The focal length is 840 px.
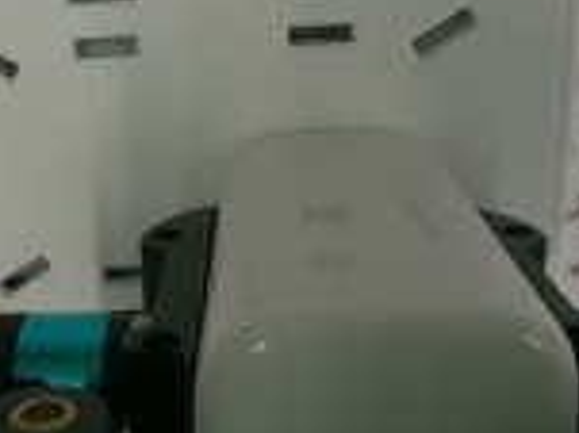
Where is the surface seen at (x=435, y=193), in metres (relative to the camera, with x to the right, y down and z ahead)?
(0.013, -0.002, 0.075)

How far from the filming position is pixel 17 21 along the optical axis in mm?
96

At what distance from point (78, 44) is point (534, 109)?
55 mm

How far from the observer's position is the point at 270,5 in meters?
0.097

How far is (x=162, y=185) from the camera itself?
10.4 cm

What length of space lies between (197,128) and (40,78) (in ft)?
0.065

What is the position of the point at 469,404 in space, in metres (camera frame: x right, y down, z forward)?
(0.013, 0.014, 0.061)

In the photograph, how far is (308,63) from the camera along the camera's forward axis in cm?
9.9

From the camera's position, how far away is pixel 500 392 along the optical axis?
61 millimetres

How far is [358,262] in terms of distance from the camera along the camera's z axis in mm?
64

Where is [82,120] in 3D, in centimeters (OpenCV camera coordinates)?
(-2.5, -1.2, 10.1)

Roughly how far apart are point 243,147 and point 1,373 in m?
0.040

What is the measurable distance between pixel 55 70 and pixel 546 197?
0.063 meters

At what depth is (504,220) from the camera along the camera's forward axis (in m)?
0.101

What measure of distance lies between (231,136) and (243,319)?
0.150ft

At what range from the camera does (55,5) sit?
0.096 meters

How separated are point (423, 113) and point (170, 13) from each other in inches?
1.28

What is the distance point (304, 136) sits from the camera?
4.03 inches
